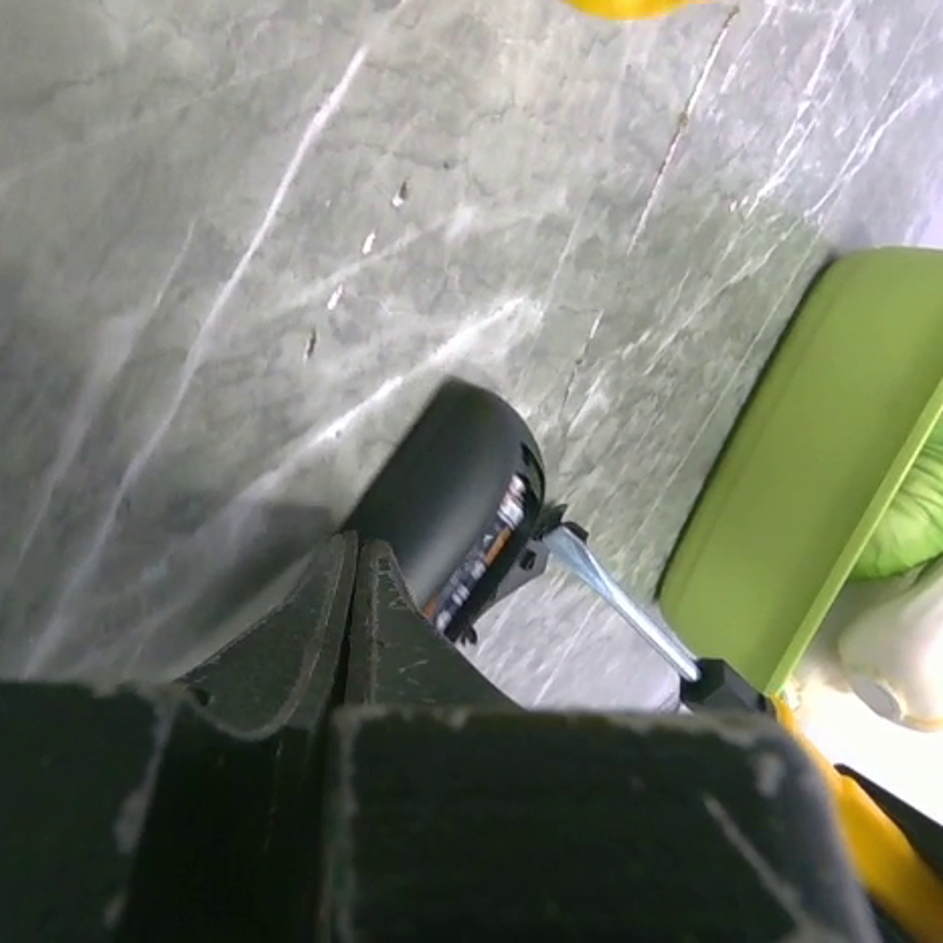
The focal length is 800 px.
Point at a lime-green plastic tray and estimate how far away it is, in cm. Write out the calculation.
Location: (879, 345)
Opposite edges: (756, 389), (903, 474)
Size in pixels = √((903 − 756)² + (474 − 389)²) = 170 px
True size ≈ 8.1 cm
Depth = focal length × true size ÷ size in pixels = 800 × 8.1 ÷ 170 = 38.1 cm
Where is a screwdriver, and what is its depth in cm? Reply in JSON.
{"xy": [897, 877], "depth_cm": 18.0}
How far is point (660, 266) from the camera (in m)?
0.23
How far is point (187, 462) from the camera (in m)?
0.12
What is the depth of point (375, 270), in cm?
13.4
